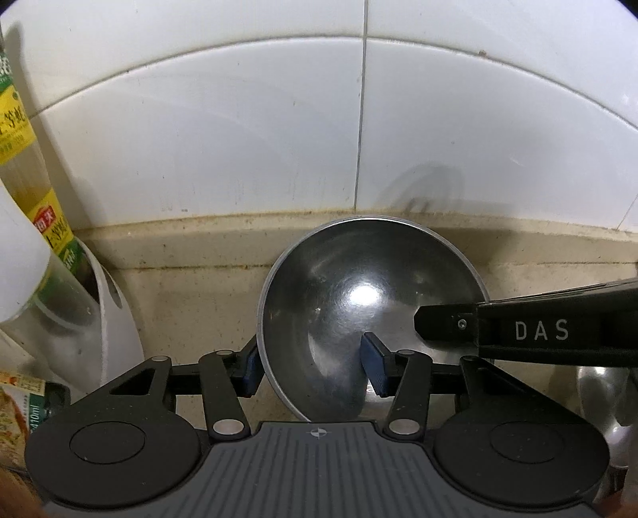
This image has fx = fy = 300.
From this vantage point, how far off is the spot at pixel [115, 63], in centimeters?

I'd say 11.8 centimeters.

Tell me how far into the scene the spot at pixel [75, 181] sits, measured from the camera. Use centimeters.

18.1 centimeters.

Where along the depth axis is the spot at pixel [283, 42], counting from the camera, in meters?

About 0.124 meters.

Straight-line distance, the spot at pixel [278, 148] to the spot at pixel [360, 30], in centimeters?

Just about 8.8 centimeters.

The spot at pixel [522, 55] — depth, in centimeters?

Close to 11.0 centimeters.

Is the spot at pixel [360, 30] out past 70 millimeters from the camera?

yes

